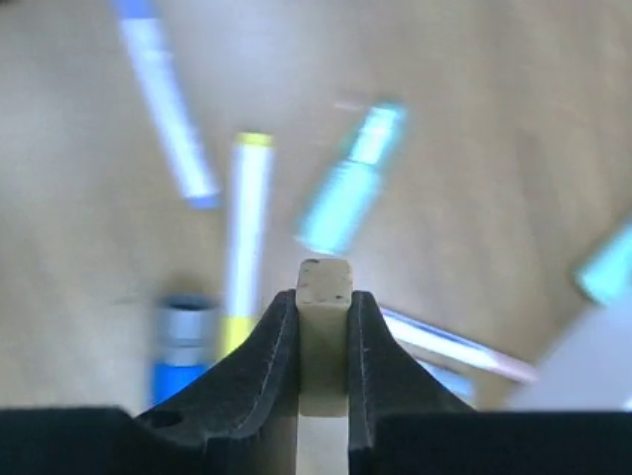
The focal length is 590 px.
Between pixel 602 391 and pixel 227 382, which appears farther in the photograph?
pixel 602 391

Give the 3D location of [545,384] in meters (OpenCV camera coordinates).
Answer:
(0.133, 0.085, 0.334)

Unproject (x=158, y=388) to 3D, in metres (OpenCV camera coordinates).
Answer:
(-0.076, 0.073, 0.291)

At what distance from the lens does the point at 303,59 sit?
0.30 metres

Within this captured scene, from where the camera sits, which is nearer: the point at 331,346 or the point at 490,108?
the point at 331,346

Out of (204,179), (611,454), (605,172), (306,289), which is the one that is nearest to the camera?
(611,454)

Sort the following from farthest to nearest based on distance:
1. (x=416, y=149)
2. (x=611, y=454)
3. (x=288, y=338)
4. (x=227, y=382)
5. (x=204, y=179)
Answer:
(x=416, y=149) → (x=204, y=179) → (x=288, y=338) → (x=227, y=382) → (x=611, y=454)

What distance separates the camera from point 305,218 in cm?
30.9

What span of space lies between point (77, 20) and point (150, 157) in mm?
70

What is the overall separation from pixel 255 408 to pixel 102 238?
23.6 cm

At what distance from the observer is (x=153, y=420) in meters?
0.07

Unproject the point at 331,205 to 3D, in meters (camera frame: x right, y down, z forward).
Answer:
(0.008, -0.016, 0.297)

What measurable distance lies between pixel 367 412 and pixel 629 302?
0.990 feet

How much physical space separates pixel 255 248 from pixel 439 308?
11.0cm

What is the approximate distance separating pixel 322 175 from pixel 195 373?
11.7cm

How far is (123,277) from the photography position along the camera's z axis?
30.0 cm

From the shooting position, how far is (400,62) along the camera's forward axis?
0.996 ft

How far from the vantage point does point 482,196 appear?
324 millimetres

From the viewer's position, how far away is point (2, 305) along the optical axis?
0.29 meters

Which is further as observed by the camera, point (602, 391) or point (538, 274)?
point (538, 274)

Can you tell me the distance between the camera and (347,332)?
0.12 m

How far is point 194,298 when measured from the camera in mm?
307

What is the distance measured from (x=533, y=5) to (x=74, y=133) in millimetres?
246
